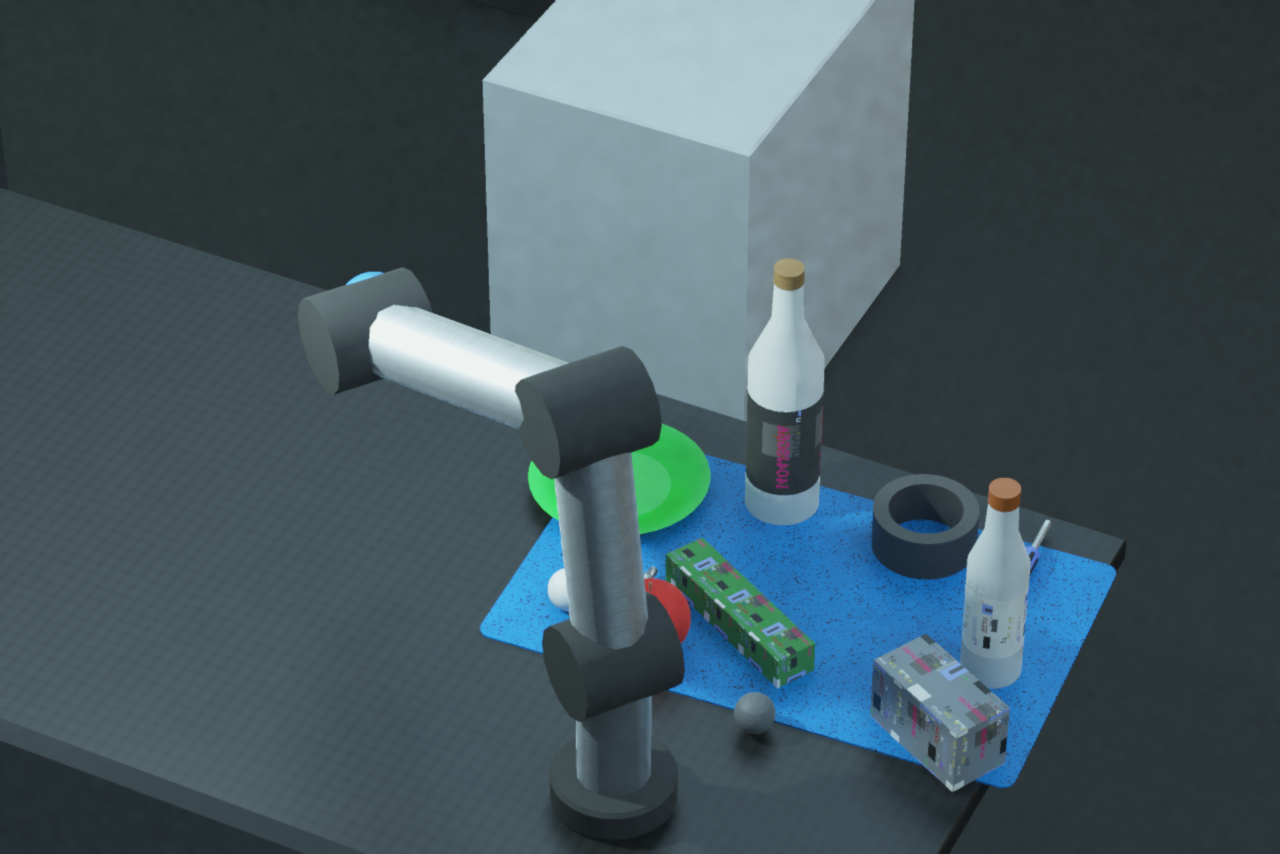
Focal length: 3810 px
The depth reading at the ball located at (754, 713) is three hundred sixty-two centimetres.
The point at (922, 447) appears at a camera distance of five hundred thirty-eight centimetres.
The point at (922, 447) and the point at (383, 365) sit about two hundred four centimetres from each other.
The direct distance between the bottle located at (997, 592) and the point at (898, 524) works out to twenty-eight centimetres.
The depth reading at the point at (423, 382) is three hundred forty-two centimetres.
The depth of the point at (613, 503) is three hundred thirty-five centimetres.
